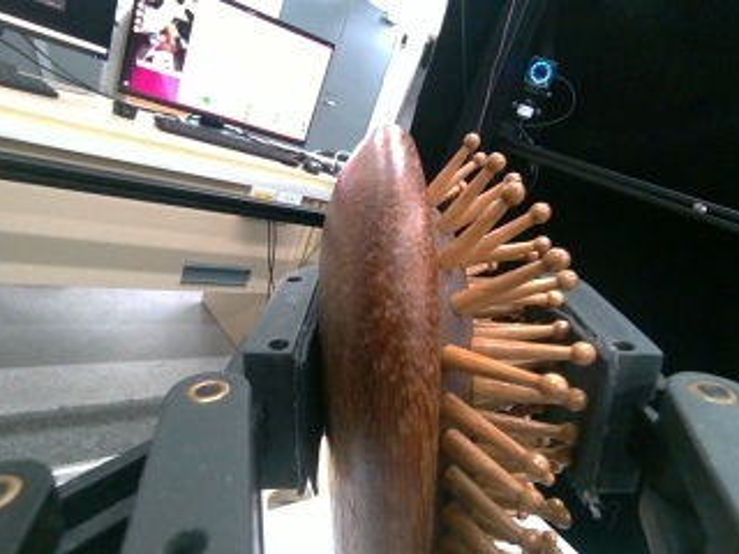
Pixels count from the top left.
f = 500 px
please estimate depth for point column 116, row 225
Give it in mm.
around 1283 millimeters
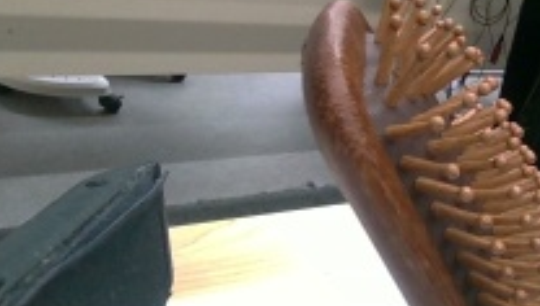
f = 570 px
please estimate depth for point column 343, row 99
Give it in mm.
around 108 millimeters
